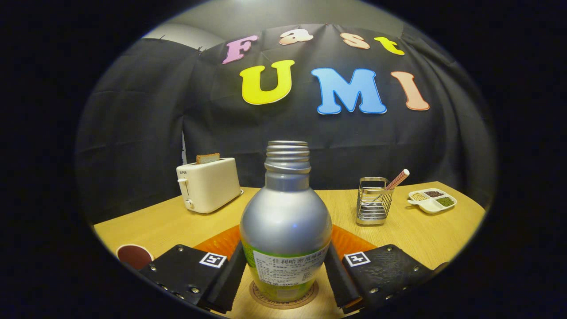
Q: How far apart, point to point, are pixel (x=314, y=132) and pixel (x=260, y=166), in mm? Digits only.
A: 313
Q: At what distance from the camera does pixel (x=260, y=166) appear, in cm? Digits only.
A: 69.1
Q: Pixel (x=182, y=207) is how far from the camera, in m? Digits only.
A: 0.415
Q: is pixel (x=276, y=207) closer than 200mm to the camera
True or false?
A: True
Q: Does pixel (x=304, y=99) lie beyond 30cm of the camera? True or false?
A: True
